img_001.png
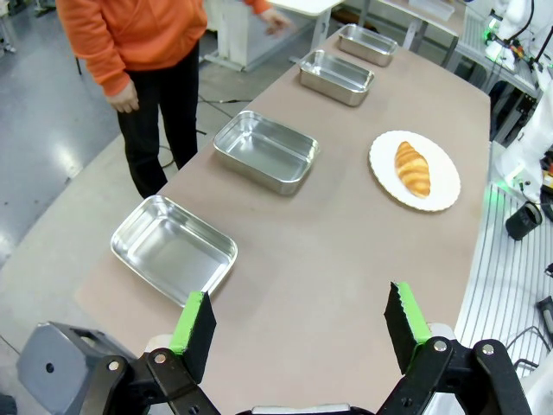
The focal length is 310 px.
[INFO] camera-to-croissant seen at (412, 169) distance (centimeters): 59.8
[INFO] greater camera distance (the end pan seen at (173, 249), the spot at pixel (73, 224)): spot at pixel (73, 224)
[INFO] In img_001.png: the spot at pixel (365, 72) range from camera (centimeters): 76.0
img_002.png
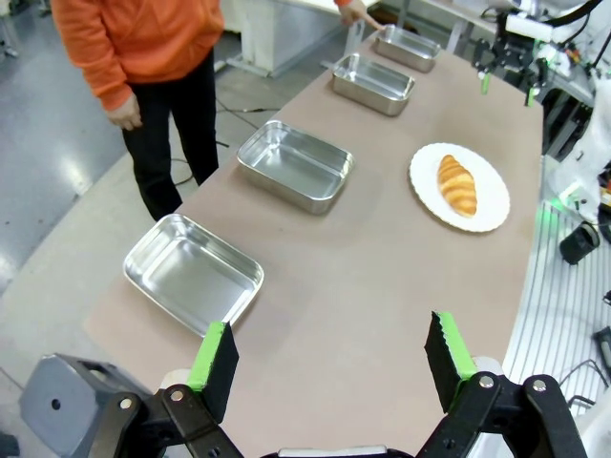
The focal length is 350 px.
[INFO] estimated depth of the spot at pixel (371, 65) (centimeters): 77.8
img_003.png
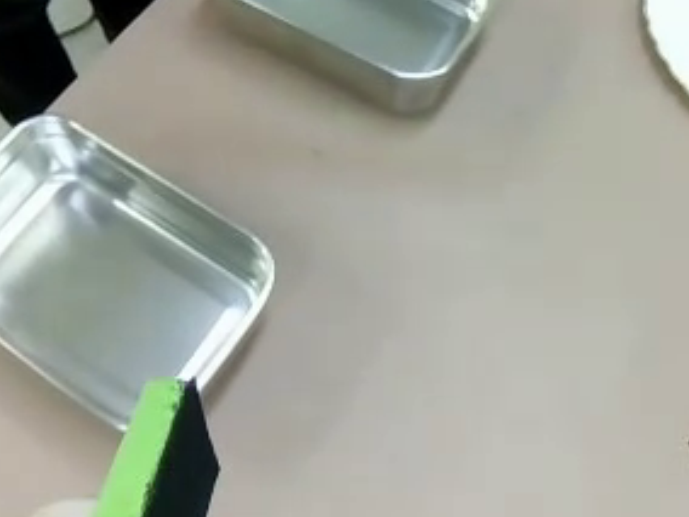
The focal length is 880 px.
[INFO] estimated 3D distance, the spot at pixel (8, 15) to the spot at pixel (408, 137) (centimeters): 82.5
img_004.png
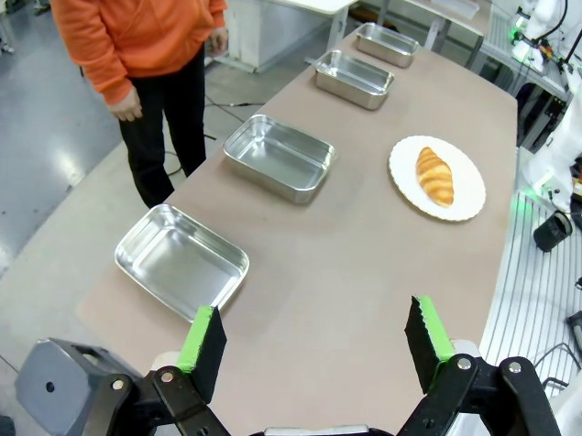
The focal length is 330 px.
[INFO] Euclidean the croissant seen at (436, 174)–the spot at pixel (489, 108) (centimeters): 46.7
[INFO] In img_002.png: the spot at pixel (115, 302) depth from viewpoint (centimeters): 46.6
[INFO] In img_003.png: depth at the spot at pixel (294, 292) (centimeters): 51.8
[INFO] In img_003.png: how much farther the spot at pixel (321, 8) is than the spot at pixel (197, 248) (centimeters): 9.0
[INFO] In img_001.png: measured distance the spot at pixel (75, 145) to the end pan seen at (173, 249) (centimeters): 177.6
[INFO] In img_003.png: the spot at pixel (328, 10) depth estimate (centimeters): 60.5
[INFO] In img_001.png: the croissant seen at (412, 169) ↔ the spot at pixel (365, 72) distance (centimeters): 33.2
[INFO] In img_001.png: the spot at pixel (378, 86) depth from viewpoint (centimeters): 80.6
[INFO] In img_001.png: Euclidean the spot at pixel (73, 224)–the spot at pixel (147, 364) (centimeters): 177.5
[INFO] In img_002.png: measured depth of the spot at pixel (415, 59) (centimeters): 83.8
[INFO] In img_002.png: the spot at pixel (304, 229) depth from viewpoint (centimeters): 56.5
